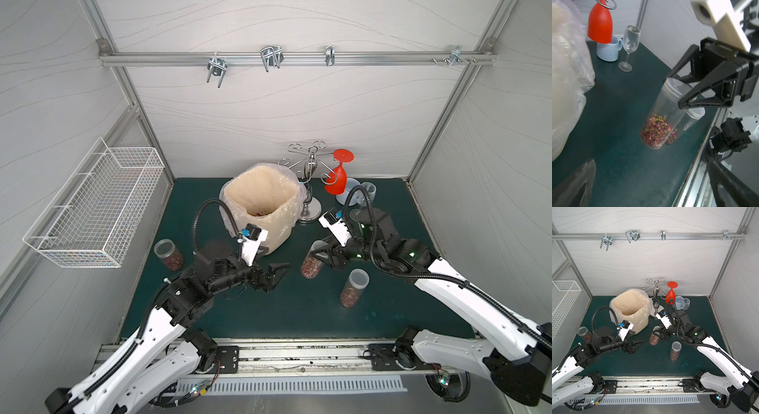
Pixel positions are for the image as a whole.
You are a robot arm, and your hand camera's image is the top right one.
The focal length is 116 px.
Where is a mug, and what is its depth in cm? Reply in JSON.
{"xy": [608, 52], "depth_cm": 52.9}
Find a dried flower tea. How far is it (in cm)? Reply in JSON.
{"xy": [656, 129], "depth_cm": 20.5}
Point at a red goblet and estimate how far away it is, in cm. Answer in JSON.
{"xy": [599, 23], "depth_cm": 36.9}
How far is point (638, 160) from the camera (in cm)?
34.8
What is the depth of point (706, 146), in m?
0.463
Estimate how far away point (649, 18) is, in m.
0.773
